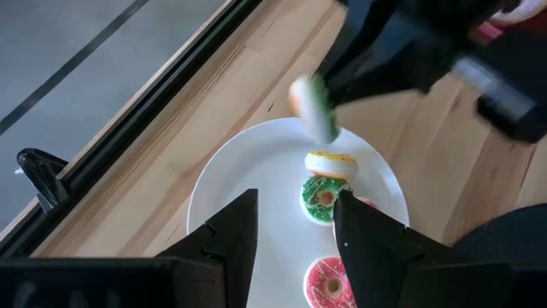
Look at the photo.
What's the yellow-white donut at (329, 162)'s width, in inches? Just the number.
0.9

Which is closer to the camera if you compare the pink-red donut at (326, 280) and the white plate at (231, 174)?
pink-red donut

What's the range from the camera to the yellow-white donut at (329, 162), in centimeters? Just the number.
26.0

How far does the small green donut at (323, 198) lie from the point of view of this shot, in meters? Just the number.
0.268

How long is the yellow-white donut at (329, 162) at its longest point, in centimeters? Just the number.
5.1

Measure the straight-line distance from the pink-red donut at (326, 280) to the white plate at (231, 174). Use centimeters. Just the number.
13.5

